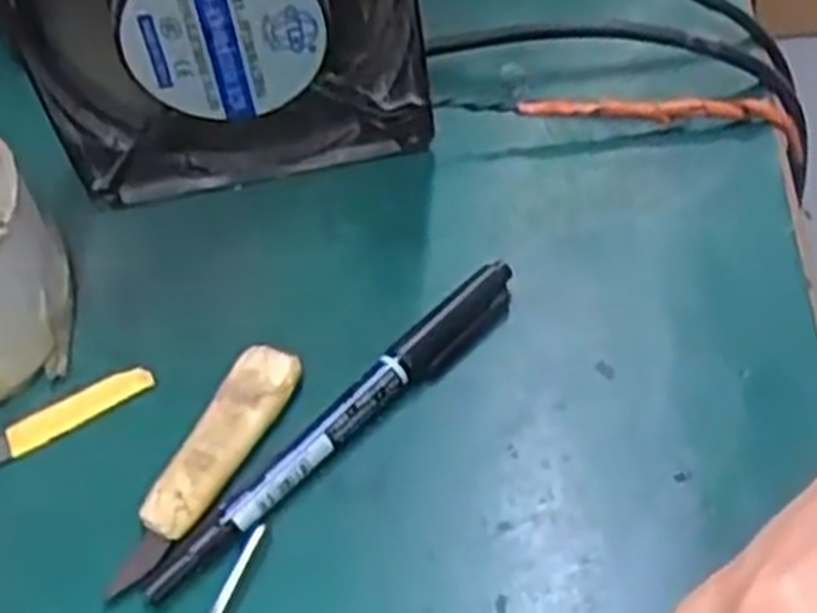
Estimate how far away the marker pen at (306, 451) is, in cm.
31.2
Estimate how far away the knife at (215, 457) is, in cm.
30.5
